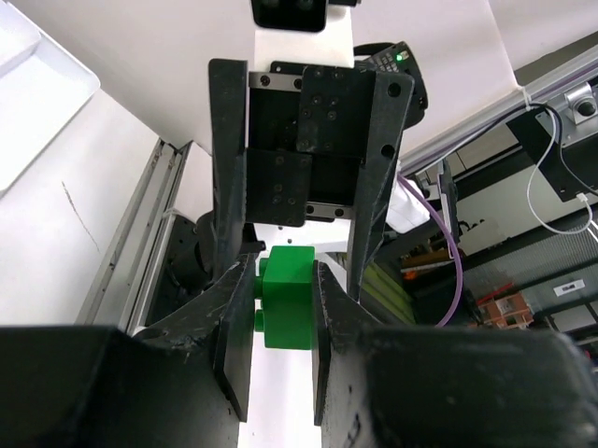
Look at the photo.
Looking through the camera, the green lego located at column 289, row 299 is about 5 in away.
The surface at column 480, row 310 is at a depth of 178 in.
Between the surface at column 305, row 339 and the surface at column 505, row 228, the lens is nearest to the surface at column 305, row 339.
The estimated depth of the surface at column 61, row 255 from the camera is 16 in.
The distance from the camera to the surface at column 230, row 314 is 3 in.
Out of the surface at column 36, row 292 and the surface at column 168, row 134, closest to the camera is the surface at column 36, row 292.
